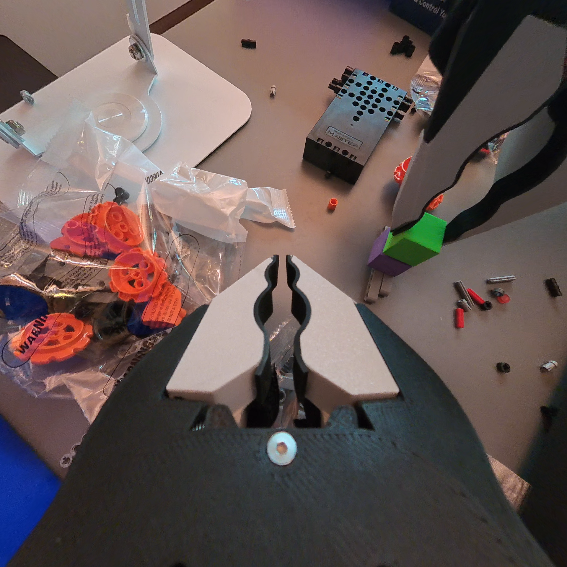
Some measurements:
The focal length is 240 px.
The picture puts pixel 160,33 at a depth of 10.4in.
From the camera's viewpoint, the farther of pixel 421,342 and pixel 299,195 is pixel 299,195.
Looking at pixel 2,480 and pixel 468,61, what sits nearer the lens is pixel 468,61.
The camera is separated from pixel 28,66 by 9.4in.
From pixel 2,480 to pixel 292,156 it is 11.7in.
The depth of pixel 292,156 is 9.1in.
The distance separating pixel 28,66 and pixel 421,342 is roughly 18.0in.
